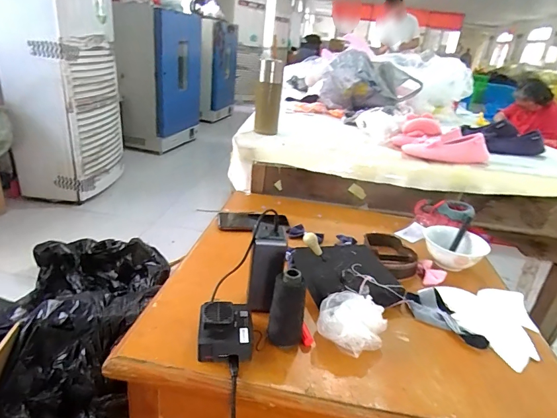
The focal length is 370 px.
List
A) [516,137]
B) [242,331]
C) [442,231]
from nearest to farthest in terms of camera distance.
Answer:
[242,331]
[442,231]
[516,137]

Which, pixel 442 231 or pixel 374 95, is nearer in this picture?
pixel 442 231

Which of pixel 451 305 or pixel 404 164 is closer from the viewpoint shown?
pixel 451 305

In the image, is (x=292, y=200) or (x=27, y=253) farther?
(x=27, y=253)

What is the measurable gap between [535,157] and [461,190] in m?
0.391

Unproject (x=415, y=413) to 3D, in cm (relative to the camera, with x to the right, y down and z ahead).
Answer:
(16.4, 24.5, 44.5)

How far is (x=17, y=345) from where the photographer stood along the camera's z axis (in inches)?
34.36

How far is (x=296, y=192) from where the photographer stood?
3.484ft

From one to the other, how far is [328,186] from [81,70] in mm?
1598

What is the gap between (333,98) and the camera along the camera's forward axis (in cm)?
149.0

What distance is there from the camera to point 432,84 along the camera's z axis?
5.281 ft

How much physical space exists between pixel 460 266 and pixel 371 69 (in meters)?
0.994

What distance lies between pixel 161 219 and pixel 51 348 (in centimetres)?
96.0

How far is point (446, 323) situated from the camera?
59.1 cm

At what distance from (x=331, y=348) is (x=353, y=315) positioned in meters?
0.056

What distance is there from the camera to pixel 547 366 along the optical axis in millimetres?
537

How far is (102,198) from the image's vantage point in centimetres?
219.1

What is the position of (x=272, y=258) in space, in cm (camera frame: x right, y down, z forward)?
(-0.8, 7.1, 53.5)

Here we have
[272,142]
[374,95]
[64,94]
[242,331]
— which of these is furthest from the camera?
[64,94]

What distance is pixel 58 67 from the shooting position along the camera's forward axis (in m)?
1.825

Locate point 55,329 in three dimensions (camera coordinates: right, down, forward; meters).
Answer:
(-0.541, 0.293, 0.901)

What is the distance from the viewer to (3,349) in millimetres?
866

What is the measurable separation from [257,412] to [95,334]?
0.629 m
